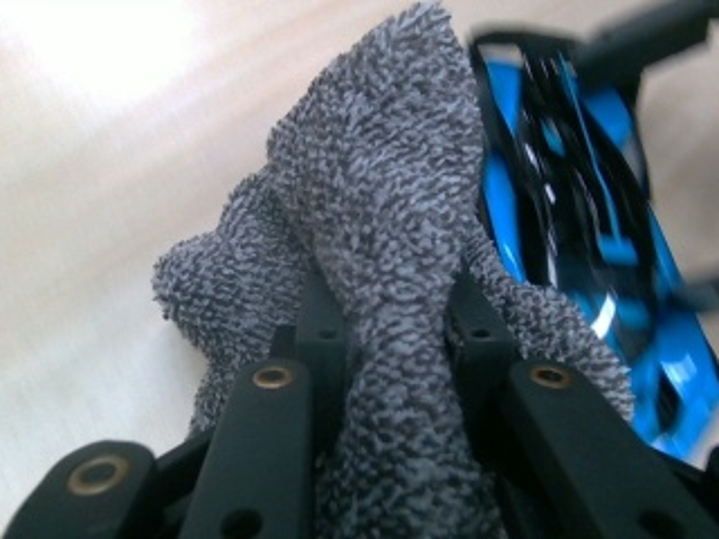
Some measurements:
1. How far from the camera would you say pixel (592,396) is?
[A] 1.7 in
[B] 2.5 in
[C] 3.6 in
[B] 2.5 in
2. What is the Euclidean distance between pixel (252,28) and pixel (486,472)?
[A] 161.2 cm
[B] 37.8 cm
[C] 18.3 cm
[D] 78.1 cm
[C] 18.3 cm
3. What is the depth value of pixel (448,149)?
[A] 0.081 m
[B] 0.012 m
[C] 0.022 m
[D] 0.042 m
[A] 0.081 m
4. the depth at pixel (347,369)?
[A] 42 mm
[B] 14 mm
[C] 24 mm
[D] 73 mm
[D] 73 mm
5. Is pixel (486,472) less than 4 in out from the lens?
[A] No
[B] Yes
[B] Yes
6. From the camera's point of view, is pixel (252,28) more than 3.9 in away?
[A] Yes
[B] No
[A] Yes
